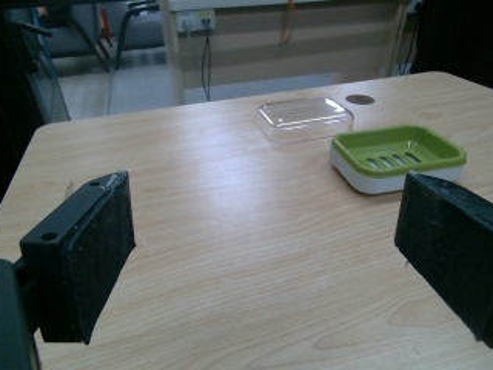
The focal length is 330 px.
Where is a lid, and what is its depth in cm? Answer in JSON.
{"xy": [305, 117], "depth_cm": 48.3}
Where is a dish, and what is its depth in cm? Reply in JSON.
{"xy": [398, 156], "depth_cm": 39.7}
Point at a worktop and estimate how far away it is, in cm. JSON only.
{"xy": [228, 232], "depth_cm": 32.5}
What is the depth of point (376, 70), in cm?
169.9
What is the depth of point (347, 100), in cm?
59.3
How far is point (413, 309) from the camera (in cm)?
24.7
